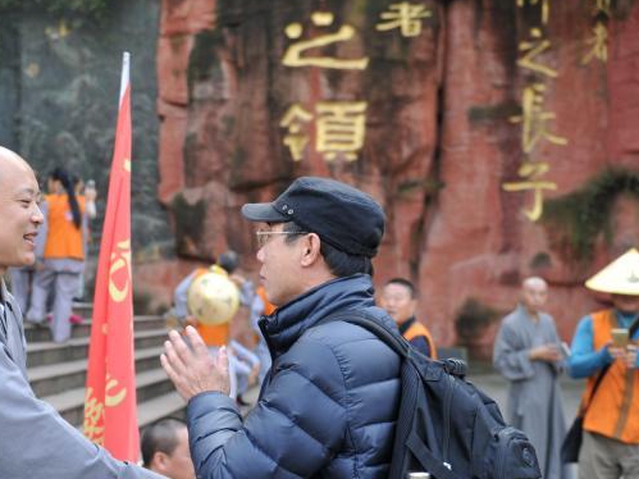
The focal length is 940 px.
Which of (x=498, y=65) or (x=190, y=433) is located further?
(x=498, y=65)

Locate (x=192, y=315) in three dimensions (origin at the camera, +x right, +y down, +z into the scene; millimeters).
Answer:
(-966, 580, 7106)

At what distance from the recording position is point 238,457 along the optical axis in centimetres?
202

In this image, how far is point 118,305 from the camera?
3.65 metres

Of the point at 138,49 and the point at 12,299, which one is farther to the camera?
the point at 138,49

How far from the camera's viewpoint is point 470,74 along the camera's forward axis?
14.9 m

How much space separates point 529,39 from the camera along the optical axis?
48.7 ft

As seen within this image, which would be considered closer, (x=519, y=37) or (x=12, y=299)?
(x=12, y=299)

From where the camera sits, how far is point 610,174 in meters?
14.5

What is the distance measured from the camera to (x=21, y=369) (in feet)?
7.19

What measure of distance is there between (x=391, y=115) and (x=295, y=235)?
12.6 metres

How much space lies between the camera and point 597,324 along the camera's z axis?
539 cm

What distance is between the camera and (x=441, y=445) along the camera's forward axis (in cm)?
206

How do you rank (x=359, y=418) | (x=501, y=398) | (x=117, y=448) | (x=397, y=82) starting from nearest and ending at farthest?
(x=359, y=418), (x=117, y=448), (x=501, y=398), (x=397, y=82)

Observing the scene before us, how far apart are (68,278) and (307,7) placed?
7.15 metres

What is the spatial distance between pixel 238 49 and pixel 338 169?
2541 millimetres

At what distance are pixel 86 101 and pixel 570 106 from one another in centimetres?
767

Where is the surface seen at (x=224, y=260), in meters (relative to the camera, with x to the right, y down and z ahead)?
(-0.98, 0.22, 9.71)

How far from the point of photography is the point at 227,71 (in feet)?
49.8

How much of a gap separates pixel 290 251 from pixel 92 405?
177 centimetres

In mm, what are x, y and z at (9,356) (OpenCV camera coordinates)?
(-716, 270, 2119)

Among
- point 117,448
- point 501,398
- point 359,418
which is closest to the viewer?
point 359,418

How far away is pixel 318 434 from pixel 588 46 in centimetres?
1383
